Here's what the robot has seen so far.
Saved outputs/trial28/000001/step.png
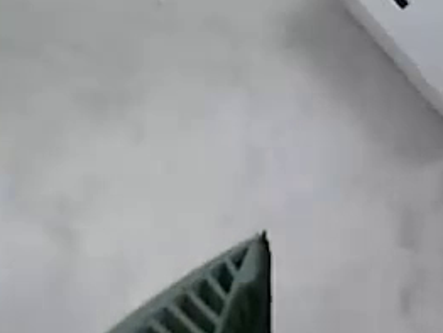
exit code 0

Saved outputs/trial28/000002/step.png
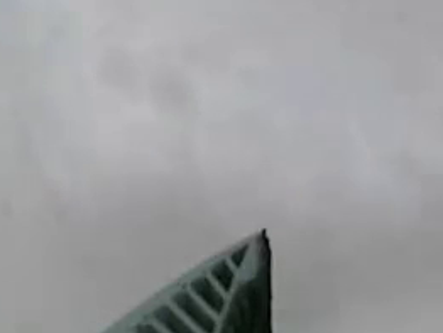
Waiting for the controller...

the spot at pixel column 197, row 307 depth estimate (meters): 0.111
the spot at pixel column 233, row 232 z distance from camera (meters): 0.157
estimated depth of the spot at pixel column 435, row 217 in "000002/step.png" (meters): 0.145
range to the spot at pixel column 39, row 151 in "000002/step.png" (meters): 0.169
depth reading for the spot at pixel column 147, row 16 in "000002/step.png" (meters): 0.161
